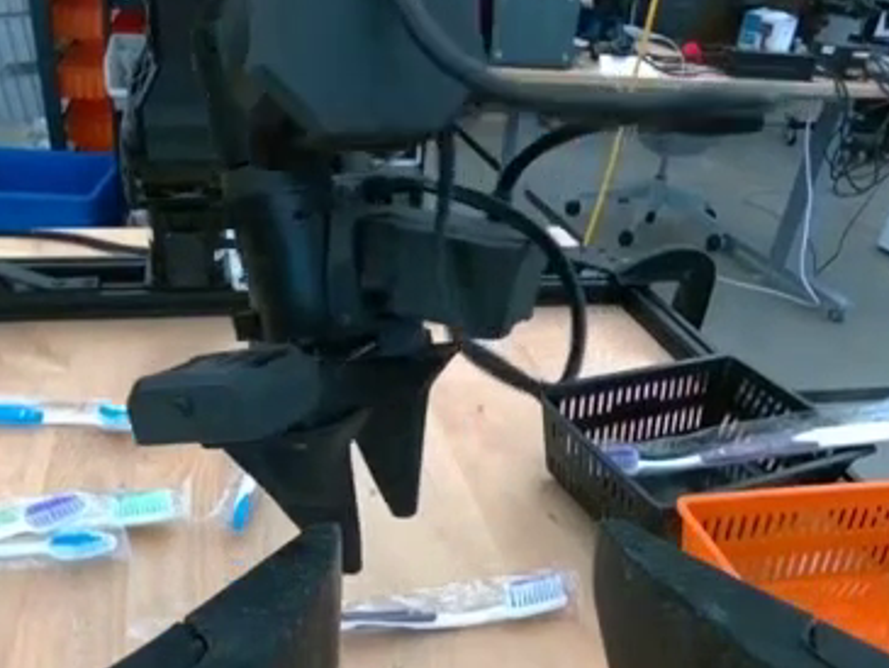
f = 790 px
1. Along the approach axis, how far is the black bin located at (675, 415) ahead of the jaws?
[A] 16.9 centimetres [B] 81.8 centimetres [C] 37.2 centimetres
[C]
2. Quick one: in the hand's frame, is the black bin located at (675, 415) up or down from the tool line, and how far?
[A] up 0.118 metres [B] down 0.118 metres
[B]
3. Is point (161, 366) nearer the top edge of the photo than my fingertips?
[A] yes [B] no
[A]
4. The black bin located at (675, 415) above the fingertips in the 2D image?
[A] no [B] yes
[B]
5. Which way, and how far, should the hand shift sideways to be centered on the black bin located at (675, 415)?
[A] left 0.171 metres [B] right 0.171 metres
[B]
